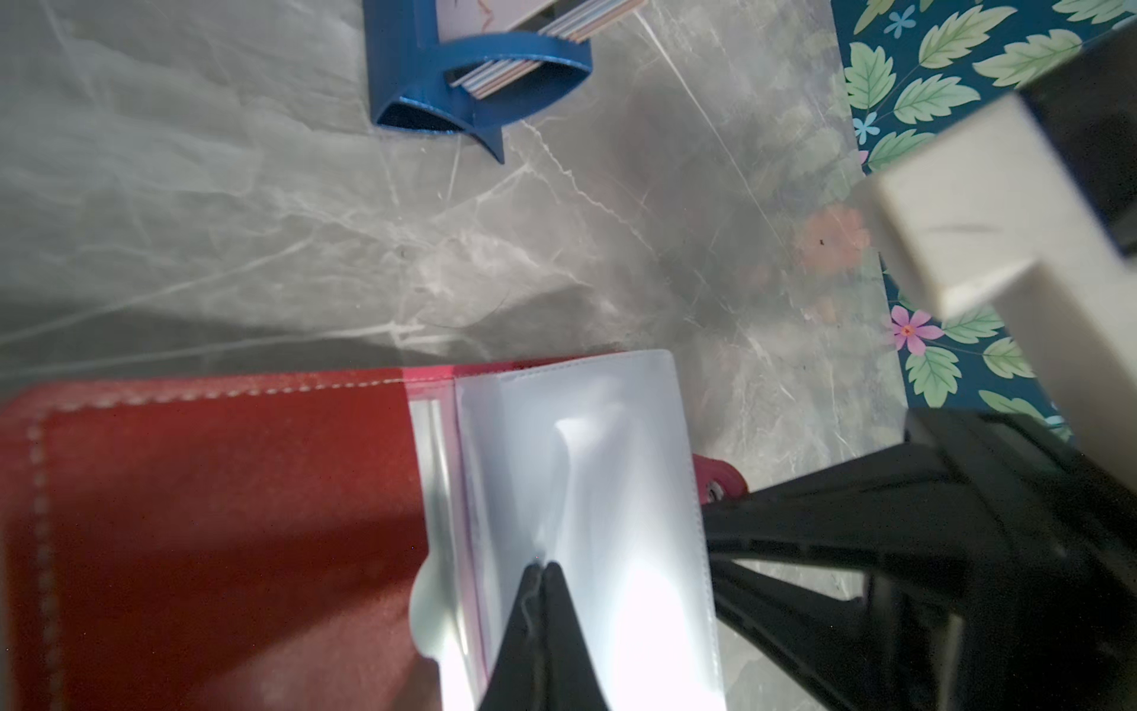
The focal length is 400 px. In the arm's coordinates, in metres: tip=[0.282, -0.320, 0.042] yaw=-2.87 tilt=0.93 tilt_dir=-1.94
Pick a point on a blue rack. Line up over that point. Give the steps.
Blue rack: pixel (416, 102)
Spot straight below the gripper: (492, 557)
Offset right in the image ≈ -0.039 m
Offset up in the image ≈ 0.111 m
Image right, in the arm's axes = (cos(yaw), sin(yaw)) = (cos(-2.87), sin(-2.87)) = (-0.963, -0.268)
Image up, in the arm's axes = (-sin(yaw), cos(yaw)) = (0.268, -0.963)
Move = offset right · image right + offset up · image up = -0.039 · (-0.963, -0.268) + 0.111 · (0.268, -0.963) = (0.067, -0.096) m
New position = tip + move = (0.282, -0.320) + (0.067, -0.096) = (0.349, -0.416) m
Distance to move = √(0.067² + (-0.096)²) = 0.117 m
Already lined up (within 0.02 m)? 0.117 ≥ 0.02, so no
